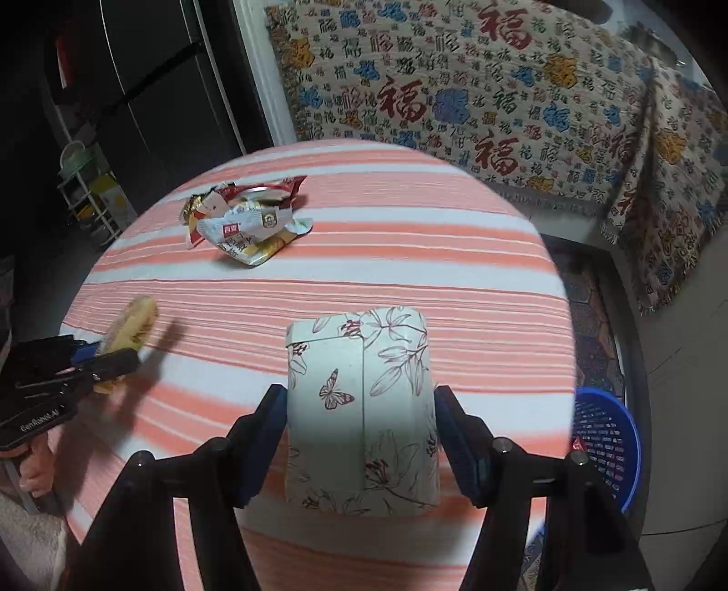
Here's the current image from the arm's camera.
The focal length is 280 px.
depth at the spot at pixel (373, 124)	60.9 centimeters
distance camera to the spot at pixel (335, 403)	10.1 centimeters
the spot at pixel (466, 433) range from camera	8.2 centimeters
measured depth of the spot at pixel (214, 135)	65.8 centimeters
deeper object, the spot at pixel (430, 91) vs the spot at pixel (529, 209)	The spot at pixel (529, 209)
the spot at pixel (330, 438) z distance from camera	9.7 centimeters
